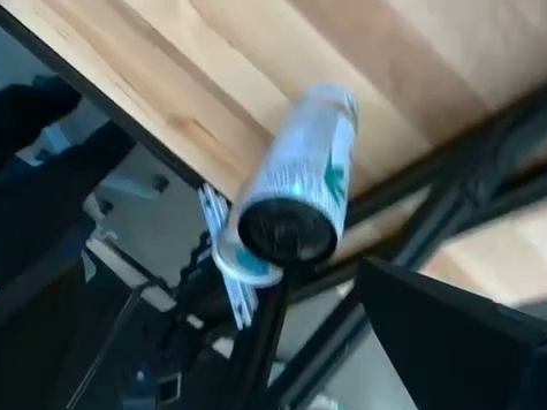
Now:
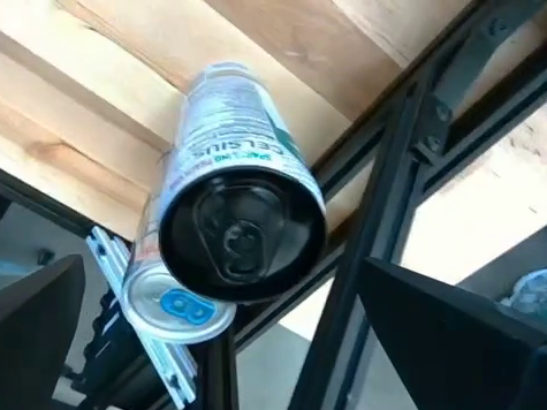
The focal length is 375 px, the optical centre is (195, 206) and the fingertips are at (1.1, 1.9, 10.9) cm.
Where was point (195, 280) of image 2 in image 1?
[255, 250]
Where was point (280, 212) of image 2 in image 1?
[310, 228]
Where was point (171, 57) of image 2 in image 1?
[285, 72]
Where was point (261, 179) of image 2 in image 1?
[301, 206]
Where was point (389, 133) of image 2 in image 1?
[451, 169]
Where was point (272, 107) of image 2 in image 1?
[346, 139]
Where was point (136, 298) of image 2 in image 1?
[222, 248]
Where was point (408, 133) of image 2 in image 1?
[464, 173]
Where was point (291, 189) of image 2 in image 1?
[319, 217]
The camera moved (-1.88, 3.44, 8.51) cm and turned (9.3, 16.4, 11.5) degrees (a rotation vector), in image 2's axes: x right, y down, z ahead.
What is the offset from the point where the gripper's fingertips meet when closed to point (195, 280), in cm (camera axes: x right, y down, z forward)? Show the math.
In image 1: (255, 250)
Lens distortion: small
Without the rotation = (255, 250) rotated by (-9.3, -16.4, -11.5) degrees = (162, 310)
Parallax in x = 162 - 195 = -33 px
Pixels from centre = 162 - 195 = -33 px
Depth = (focal length * move right - pixels from centre * move ahead) / parallax = (375 * (-1.88) - (-33) * 8.51) / (-33) = (-705 - (-280.83)) / (-33) = -424.17 / (-33) = 12.9 cm
Right of the camera = (x - centre x) * depth / focal length = (195 - 195) * 12.9 / 375 = 0.0 cm
Down from the camera = (y - centre y) * depth / focal length = (280 - 206) * 12.9 / 375 = 2.5 cm
Offset = (right, down, depth) - fingertips = (0.0, 2.5, 12.9) - (1.1, 1.9, 10.9) = (-1.1, 0.6, 2.0) cm
Between the fingers? no
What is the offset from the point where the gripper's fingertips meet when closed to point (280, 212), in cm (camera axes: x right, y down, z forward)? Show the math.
In image 1: (310, 228)
Lens distortion: small
Without the rotation = (310, 228) rotated by (-9.3, -16.4, -11.5) degrees = (209, 275)
Parallax in x = 209 - 280 = -71 px
Pixels from centre = 209 - 195 = 14 px
Depth = (focal length * move right - pixels from centre * move ahead) / parallax = (375 * (-1.88) - 14 * 8.51) / (-71) = (-705 - 119.14) / (-71) = -824.14 / (-71) = 11.6 cm
Right of the camera = (x - centre x) * depth / focal length = (280 - 195) * 11.6 / 375 = 2.6 cm
Down from the camera = (y - centre y) * depth / focal length = (212 - 206) * 11.6 / 375 = 0.2 cm
Offset = (right, down, depth) - fingertips = (2.6, 0.2, 11.6) - (1.1, 1.9, 10.9) = (1.5, -1.7, 0.7) cm
Between the fingers? maybe
